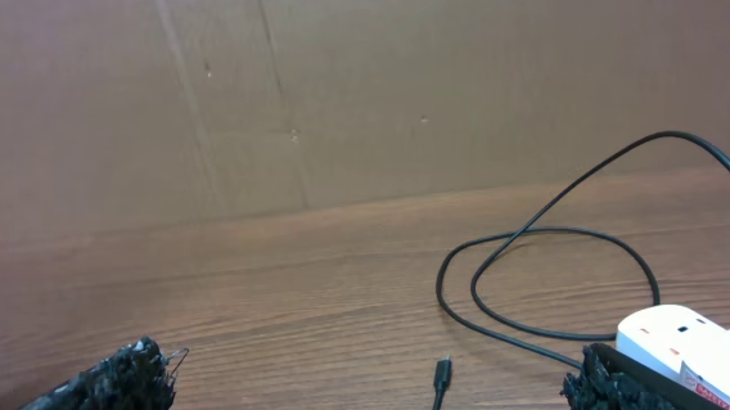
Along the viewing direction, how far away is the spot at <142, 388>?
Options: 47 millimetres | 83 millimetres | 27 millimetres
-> 83 millimetres
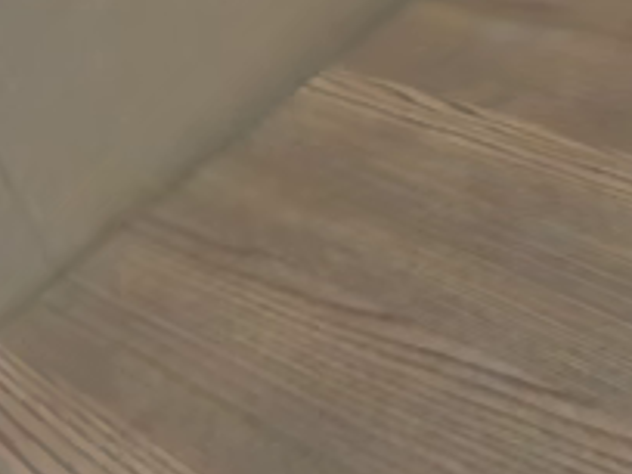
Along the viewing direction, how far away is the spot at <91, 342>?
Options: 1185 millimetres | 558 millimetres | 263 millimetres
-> 558 millimetres
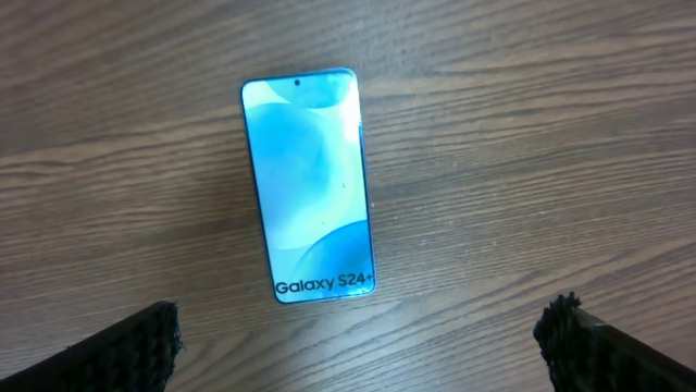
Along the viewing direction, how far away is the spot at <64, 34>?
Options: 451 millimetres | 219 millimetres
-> 219 millimetres
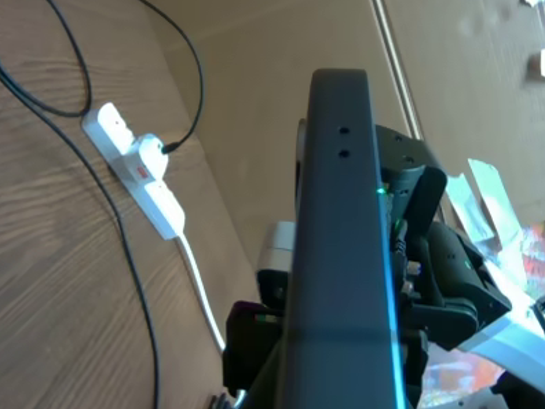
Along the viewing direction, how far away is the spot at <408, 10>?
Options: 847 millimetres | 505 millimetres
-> 847 millimetres
